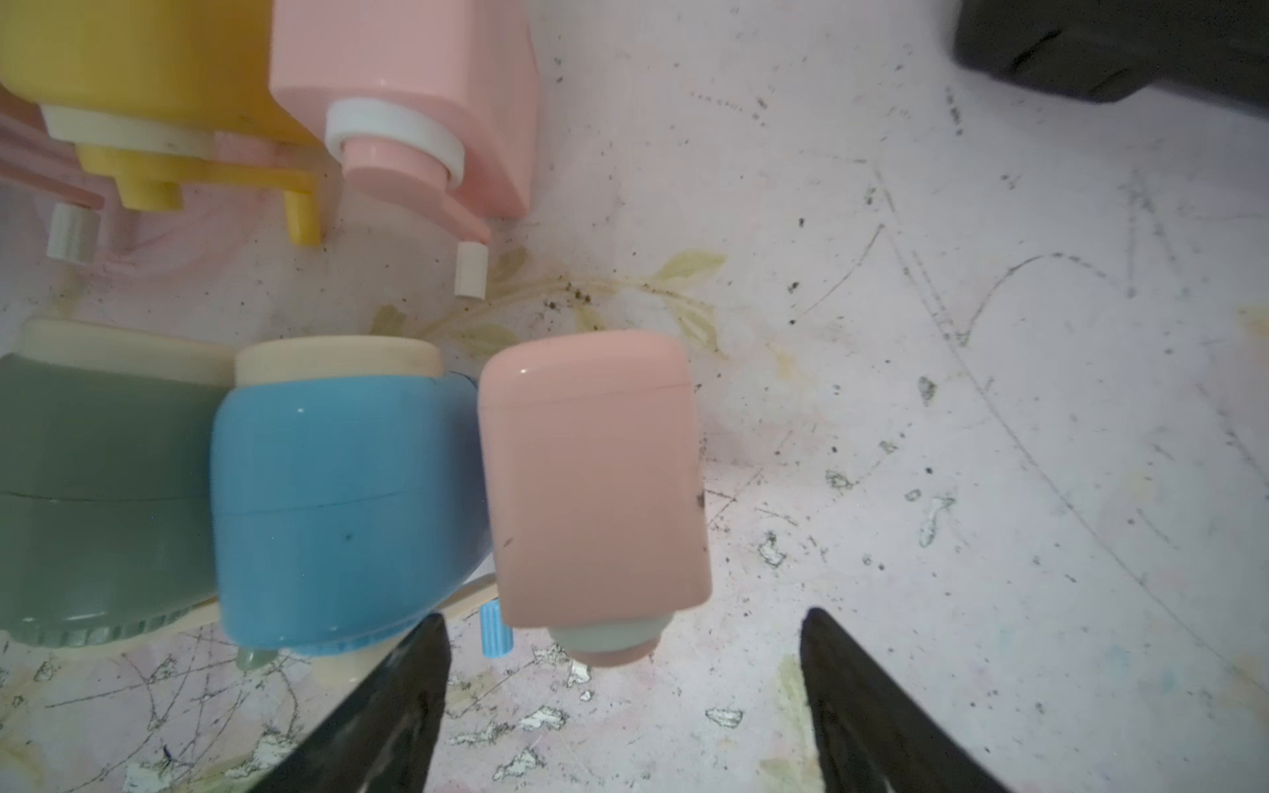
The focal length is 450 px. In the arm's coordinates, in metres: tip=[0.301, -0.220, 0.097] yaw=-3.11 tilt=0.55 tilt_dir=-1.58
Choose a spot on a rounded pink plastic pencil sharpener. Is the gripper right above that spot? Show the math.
Rounded pink plastic pencil sharpener: pixel (590, 474)
Going straight down, the gripper lands at: (626, 626)
Offset right in the picture: about -0.008 m
Offset up in the picture: about 0.032 m
Picture right, in the arm's axes = (cos(yaw), sin(yaw)) = (cos(-3.11), sin(-3.11)) = (-1.000, -0.032)
Picture up, in the arm's axes = (-sin(yaw), cos(yaw)) = (0.032, -1.000)
Move = offset right * picture right + offset up * picture up = -0.008 * (-1.000, -0.032) + 0.032 * (0.032, -1.000) = (0.009, -0.032) m
Goal = tip + move = (0.301, -0.220) + (0.009, -0.032) = (0.310, -0.252) m
Length of the move = sqrt(0.009^2 + (-0.032)^2) = 0.033 m
Lined up (within 0.02 m)? 0.033 >= 0.02, so no
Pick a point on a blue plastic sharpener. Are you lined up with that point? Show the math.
Blue plastic sharpener: pixel (344, 495)
Going straight down, the gripper lands at: (626, 626)
Offset right in the picture: about -0.063 m
Offset up in the picture: about 0.028 m
Picture right, in the arm's axes = (cos(yaw), sin(yaw)) = (cos(-3.11), sin(-3.11)) = (-1.000, -0.032)
Picture up, in the arm's axes = (-sin(yaw), cos(yaw)) = (0.032, -1.000)
Move = offset right * picture right + offset up * picture up = -0.063 * (-1.000, -0.032) + 0.028 * (0.032, -1.000) = (0.064, -0.026) m
Goal = tip + move = (0.301, -0.220) + (0.064, -0.026) = (0.365, -0.246) m
Length of the move = sqrt(0.064^2 + (-0.026)^2) = 0.069 m
Lined up (within 0.02 m)? 0.069 >= 0.02, so no
